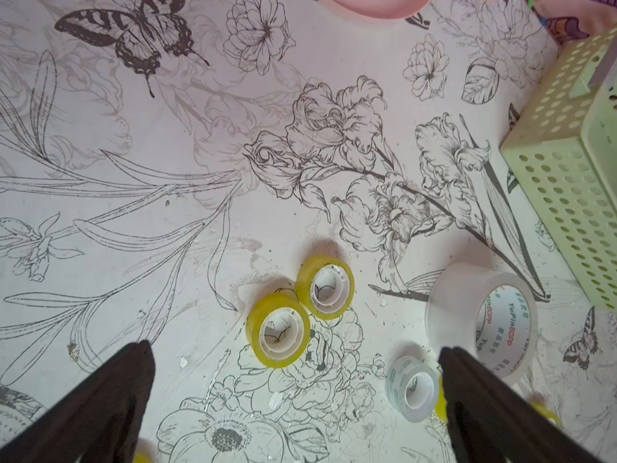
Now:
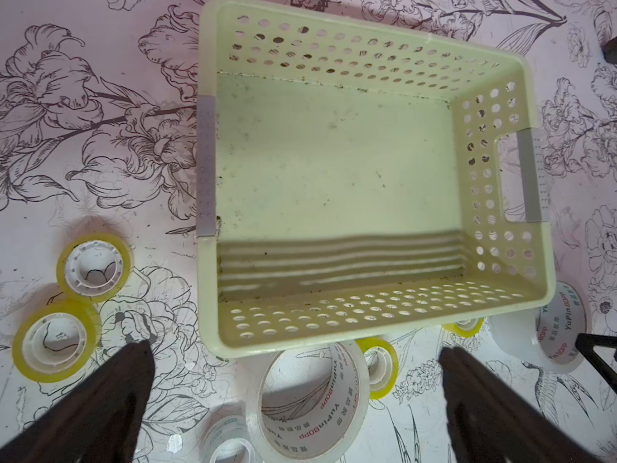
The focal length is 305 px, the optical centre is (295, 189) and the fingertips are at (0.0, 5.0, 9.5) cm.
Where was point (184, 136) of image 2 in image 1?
[411, 216]
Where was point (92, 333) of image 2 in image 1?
[305, 341]
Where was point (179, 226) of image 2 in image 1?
[378, 285]
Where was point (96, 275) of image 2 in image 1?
[321, 292]
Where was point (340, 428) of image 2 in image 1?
out of view
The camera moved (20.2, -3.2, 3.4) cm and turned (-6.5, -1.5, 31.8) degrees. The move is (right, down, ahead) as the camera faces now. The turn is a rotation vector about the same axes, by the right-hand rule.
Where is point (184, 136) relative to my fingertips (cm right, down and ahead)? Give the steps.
Match in image 1: (411, 216)
Lens distortion: small
With the camera's turn undone = (411, 216) rotated by (6.5, 1.5, -31.8) degrees = (408, 115)
Parallax in x = 408 - 184 = 224 px
Pixels from centre = 408 - 295 = 113 px
Depth = (focal length × move right - pixels from centre × move ahead) / parallax = (305 × 20.2 - 113 × 3.4) / 224 = (6161 - 384.2) / 224 = 5776.8 / 224 = 25.8 cm
Right of the camera ≈ -9.4 cm
Down from the camera ≈ -4.2 cm
From the fingertips = (right, down, depth) - fingertips = (-9.4, -4.2, 25.8) - (0.0, 5.0, 9.5) = (-9.4, -9.2, 16.3) cm
Between the fingers? no
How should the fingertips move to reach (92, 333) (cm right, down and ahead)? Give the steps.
Match in image 1: (305, 341)
Lens distortion: small
With the camera's turn undone = (305, 341) rotated by (6.5, 1.5, -31.8) degrees = (378, 274)
Parallax in x = 378 - 92 = 286 px
Pixels from centre = 378 - 295 = 83 px
Depth = (focal length × move right - pixels from centre × move ahead) / parallax = (305 × 20.2 - 83 × 3.4) / 286 = (6161 - 282.2) / 286 = 5878.8 / 286 = 20.6 cm
Right of the camera ≈ -13.7 cm
Down from the camera ≈ 9.1 cm
From the fingertips = (right, down, depth) - fingertips = (-13.7, 9.1, 20.6) - (0.0, 5.0, 9.5) = (-13.7, 4.1, 11.1) cm
Between the fingers? no
